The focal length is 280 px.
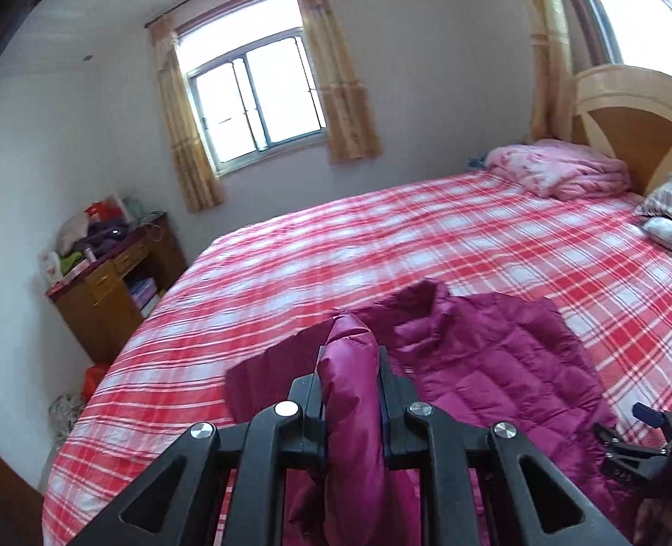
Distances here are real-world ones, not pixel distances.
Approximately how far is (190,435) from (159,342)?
2.280 feet

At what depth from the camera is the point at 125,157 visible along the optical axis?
1868 mm

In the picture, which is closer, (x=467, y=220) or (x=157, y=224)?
(x=467, y=220)

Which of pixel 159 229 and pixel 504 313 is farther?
pixel 159 229

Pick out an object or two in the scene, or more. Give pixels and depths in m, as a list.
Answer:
- cluttered wooden desk [115, 278]: 1.452 m

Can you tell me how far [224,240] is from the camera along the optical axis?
4.314ft

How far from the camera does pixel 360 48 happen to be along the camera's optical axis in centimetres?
158.9

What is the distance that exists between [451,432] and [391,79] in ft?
7.33

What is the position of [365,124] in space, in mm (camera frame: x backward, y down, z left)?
(-1792, -1056, -200)

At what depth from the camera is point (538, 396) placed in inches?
9.14

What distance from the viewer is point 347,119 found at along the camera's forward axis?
5.791 feet

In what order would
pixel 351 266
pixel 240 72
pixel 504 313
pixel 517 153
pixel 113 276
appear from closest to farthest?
pixel 504 313, pixel 351 266, pixel 517 153, pixel 113 276, pixel 240 72

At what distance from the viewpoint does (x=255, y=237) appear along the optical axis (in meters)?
1.16

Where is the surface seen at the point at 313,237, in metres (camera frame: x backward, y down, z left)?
(-0.939, -0.120, 0.075)

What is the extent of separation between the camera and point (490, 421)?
0.24 meters

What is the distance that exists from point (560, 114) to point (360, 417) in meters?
1.61

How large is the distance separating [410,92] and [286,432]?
223.9cm

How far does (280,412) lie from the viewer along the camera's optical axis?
0.244 feet
